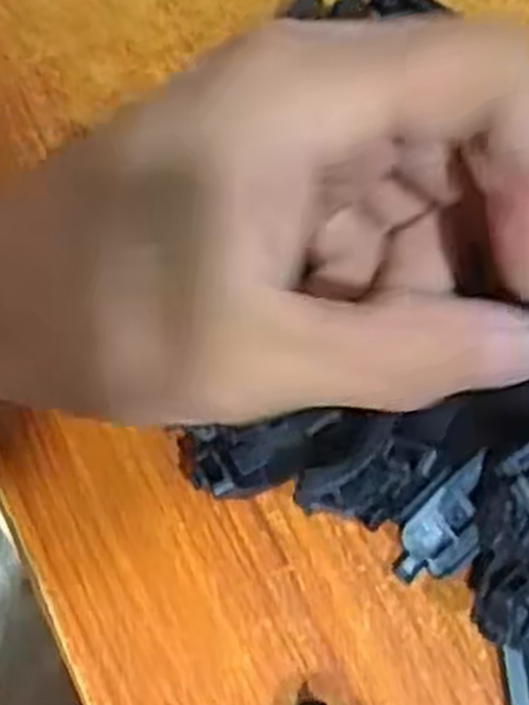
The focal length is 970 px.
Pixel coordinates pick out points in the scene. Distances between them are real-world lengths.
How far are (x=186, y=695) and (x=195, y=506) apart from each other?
0.169ft

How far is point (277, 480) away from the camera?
0.868 feet

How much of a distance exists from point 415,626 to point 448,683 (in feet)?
0.05

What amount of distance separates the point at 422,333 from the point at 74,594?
0.451 ft

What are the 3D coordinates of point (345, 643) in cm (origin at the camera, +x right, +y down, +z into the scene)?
(2.1, 7.6, 25.1)

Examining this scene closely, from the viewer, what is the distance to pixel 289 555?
260 mm

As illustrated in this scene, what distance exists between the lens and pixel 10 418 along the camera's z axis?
27.3 centimetres

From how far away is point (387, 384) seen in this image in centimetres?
16.0

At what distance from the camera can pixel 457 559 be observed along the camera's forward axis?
25.5 cm

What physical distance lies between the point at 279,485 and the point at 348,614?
39 millimetres

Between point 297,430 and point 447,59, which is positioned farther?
point 297,430

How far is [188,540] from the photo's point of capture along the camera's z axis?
0.26 m

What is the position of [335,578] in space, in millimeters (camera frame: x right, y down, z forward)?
(19, 61, 258)

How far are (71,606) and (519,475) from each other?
119 millimetres

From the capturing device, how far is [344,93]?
153 millimetres

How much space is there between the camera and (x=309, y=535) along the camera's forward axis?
26.3 cm

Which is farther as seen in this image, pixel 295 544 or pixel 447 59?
pixel 295 544

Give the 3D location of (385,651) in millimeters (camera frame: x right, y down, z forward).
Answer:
(32, 78, 250)

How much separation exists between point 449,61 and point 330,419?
12.2cm

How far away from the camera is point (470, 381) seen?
169 mm
